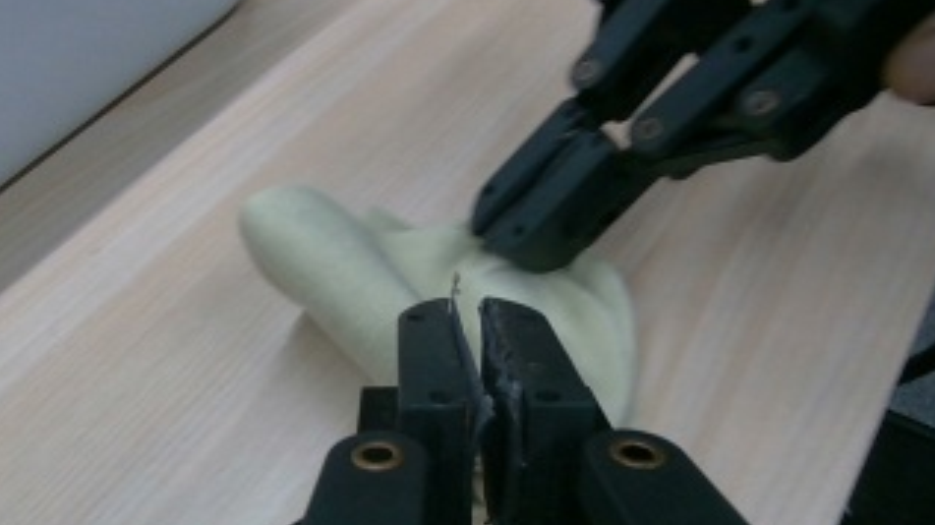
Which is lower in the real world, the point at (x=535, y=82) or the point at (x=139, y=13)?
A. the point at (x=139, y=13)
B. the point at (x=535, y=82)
B
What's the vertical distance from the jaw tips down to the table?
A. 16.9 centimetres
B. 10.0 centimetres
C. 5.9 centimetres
C
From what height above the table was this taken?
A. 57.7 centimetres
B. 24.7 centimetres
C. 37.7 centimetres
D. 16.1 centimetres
D
